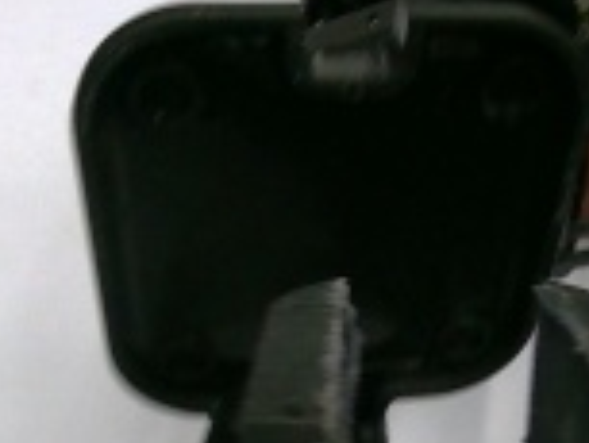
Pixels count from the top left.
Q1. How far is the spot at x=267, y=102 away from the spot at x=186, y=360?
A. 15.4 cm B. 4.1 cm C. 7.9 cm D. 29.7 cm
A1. B

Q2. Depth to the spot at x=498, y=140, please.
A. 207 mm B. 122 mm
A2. B

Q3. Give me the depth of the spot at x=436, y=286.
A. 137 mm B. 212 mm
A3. A

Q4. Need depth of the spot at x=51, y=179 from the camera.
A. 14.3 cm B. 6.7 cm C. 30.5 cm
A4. C

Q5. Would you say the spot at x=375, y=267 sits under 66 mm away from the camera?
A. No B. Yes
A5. A

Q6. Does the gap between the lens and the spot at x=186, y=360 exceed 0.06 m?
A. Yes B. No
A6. A

